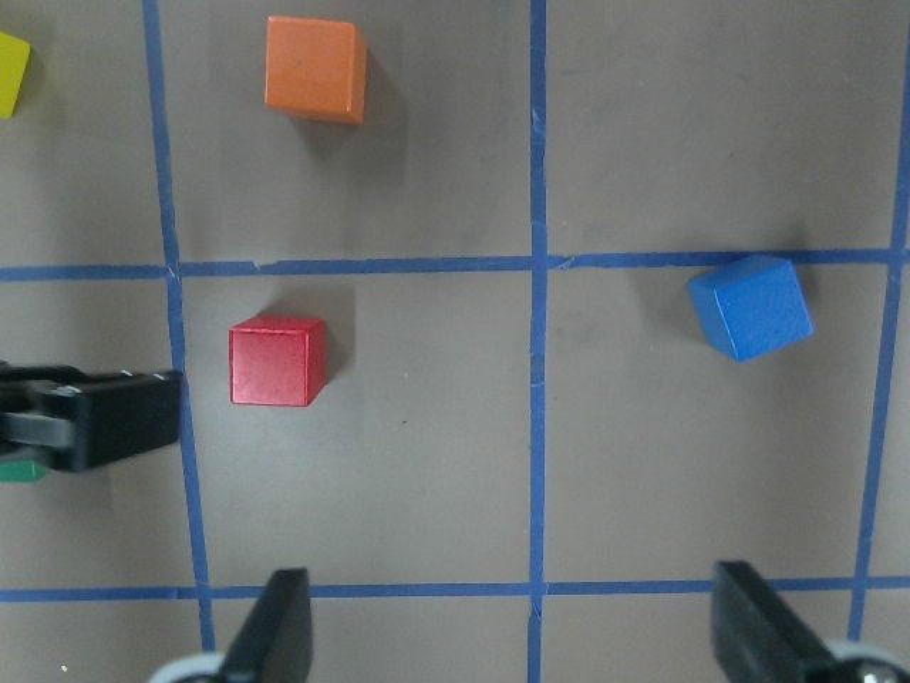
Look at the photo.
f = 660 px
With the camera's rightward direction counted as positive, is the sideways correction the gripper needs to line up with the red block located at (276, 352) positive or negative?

negative

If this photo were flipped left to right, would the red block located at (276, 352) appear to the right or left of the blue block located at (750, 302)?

right

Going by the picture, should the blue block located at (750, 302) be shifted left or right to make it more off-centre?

right

